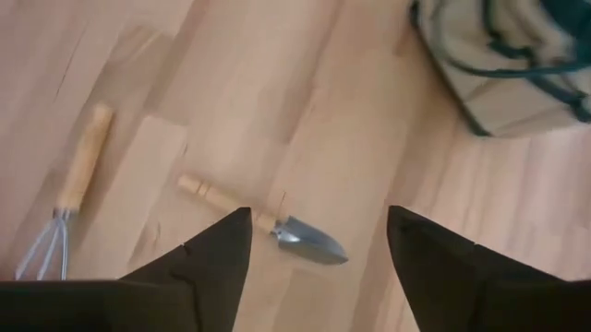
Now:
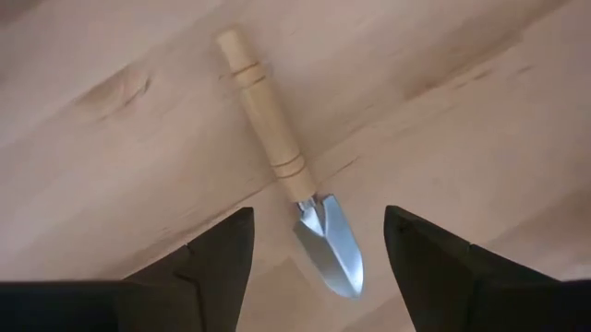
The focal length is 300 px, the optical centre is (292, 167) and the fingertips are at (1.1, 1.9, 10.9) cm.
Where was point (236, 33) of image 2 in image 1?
[186, 174]
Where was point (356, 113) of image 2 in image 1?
[268, 169]
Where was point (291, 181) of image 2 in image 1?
[259, 222]
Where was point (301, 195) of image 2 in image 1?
[270, 226]
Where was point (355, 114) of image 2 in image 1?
[267, 169]
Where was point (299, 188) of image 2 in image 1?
[266, 222]
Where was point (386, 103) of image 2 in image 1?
[278, 153]
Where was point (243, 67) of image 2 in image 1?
[198, 186]
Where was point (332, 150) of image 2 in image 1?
[269, 196]
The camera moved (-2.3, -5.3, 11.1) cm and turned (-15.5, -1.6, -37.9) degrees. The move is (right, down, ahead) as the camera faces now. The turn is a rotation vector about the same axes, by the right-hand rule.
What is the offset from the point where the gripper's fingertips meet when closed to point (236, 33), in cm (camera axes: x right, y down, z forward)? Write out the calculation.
In image 1: (186, 174)
Lens distortion: small
Without the rotation = (186, 174) rotated by (15.5, 1.6, 37.9) degrees = (235, 29)
Disparity in y = 29 - 33 = -4 px, too small to triangulate
Depth ~ 14.3 cm
Right of the camera = (x - centre x) * depth / focal length = (236 - 292) * 14.3 / 300 = -2.7 cm
Down from the camera = (y - centre y) * depth / focal length = (33 - 167) * 14.3 / 300 = -6.4 cm
Offset = (right, down, depth) - fingertips = (-2.7, -6.4, 14.3) - (1.1, 1.9, 10.9) = (-3.8, -8.3, 3.4) cm
Between the fingers? no
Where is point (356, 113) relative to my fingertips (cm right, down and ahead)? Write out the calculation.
In image 1: (268, 169)
Lens distortion: small
Without the rotation = (268, 169) rotated by (15.5, 1.6, 37.9) degrees = (306, 79)
Disparity in x = 306 - 356 = -50 px
Pixels from centre = 306 - 292 = 14 px
Depth = (focal length * move right - pixels from centre * move ahead) / disparity = (300 * (-2.3) - 14 * 11.1) / (-50) = (-690 - 155.4) / (-50) = -845.4 / (-50) = 16.9 cm
Right of the camera = (x - centre x) * depth / focal length = (356 - 292) * 16.9 / 300 = 3.6 cm
Down from the camera = (y - centre y) * depth / focal length = (113 - 167) * 16.9 / 300 = -3.0 cm
Offset = (right, down, depth) - fingertips = (3.6, -3.0, 16.9) - (1.1, 1.9, 10.9) = (2.5, -4.9, 6.0) cm
Between the fingers? no
